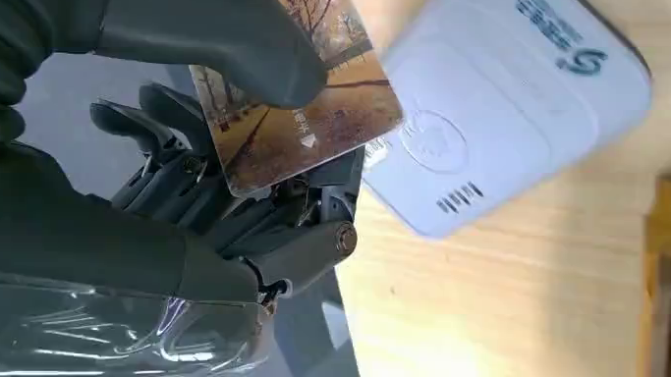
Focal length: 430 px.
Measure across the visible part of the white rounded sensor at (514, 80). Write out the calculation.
Actual span ≈ 12.7 cm
Edges: (392, 210), (587, 4)
Apparent span = √((587 - 392)² + (210 - 4)²) = 284 px
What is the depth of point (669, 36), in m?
0.165
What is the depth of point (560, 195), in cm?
21.3
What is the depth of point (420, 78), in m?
0.190
